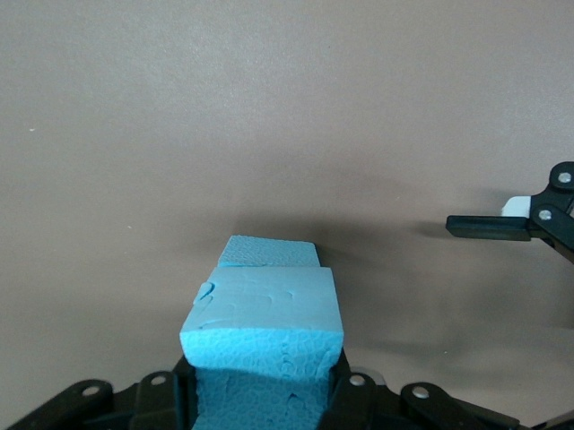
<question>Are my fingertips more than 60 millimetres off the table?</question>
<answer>yes</answer>
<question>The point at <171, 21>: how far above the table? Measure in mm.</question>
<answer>approx. 0 millimetres</answer>
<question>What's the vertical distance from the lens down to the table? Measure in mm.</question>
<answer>approx. 241 millimetres</answer>
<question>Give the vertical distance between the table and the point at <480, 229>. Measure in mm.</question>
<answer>approx. 82 millimetres</answer>
